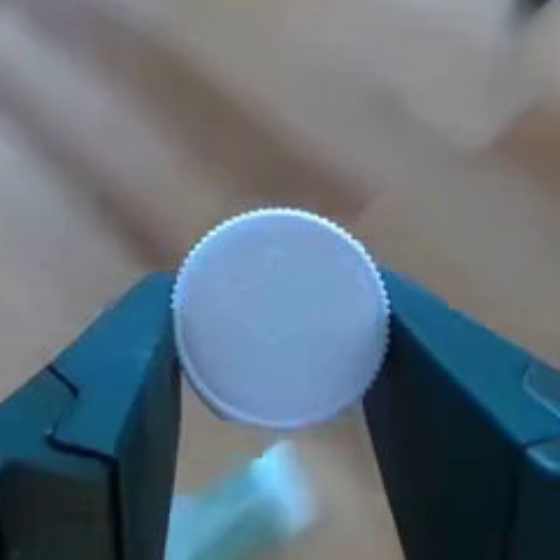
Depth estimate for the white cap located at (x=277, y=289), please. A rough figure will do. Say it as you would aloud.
four inches
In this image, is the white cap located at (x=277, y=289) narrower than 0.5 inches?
no
